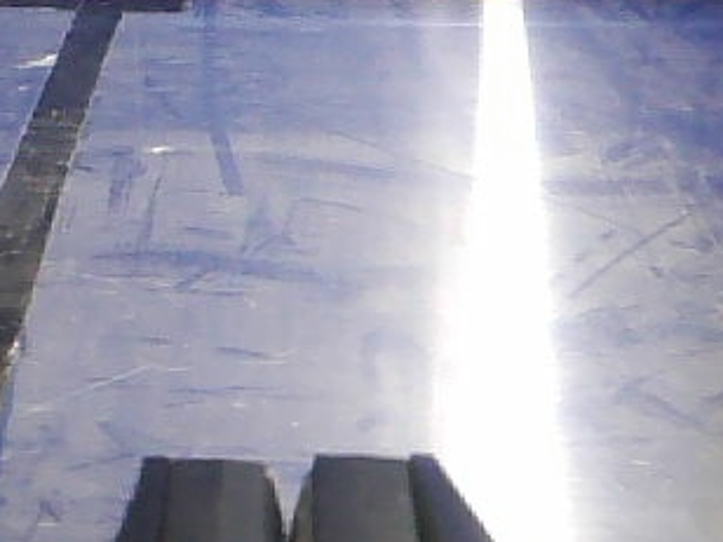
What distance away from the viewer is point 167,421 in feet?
0.769

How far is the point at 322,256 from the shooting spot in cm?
28.8

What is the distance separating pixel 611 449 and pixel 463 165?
0.121 m

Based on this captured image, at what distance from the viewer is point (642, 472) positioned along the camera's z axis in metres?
0.228

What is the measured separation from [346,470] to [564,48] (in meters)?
0.328

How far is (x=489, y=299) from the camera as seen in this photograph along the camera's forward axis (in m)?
0.276

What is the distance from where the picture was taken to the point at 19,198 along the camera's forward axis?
30.6 cm

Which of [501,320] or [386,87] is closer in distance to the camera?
[501,320]

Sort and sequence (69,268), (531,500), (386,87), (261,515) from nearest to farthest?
1. (261,515)
2. (531,500)
3. (69,268)
4. (386,87)

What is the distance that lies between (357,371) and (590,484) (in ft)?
0.178

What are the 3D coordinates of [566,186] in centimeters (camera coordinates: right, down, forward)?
(5.7, -2.3, 32.5)

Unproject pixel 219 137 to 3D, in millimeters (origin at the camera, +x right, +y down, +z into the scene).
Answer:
(-42, -40, 341)

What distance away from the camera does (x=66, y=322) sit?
0.852 feet

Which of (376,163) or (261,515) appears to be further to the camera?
(376,163)

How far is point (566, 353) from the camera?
0.260 meters

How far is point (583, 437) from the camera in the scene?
0.774 ft

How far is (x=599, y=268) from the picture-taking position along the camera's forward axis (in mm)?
289

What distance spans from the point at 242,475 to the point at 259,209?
21.0 cm

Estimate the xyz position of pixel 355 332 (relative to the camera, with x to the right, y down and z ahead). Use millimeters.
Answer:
(-1, 14, 262)

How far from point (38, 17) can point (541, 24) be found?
0.184m

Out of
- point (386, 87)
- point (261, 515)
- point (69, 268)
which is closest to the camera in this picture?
point (261, 515)

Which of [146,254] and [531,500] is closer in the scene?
[531,500]

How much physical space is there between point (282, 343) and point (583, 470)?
2.78 inches
